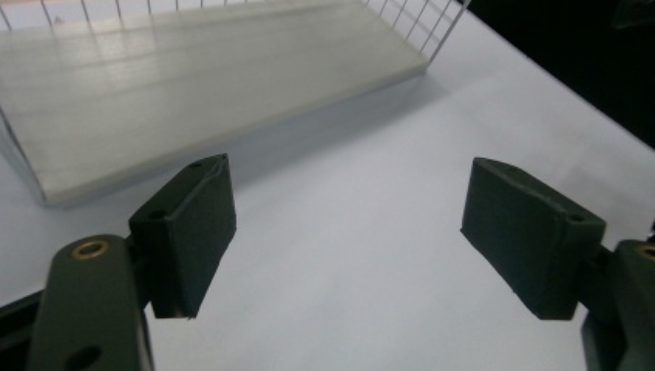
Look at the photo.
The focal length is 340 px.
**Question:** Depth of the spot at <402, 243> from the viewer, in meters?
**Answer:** 0.262

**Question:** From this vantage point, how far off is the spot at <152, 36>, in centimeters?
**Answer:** 29.3

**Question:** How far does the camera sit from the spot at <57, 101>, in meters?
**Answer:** 0.230

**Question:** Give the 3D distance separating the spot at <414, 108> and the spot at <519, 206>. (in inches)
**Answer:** 11.8

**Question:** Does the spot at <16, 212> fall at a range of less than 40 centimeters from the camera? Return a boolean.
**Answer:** True

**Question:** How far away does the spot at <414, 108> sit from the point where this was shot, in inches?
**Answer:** 14.5

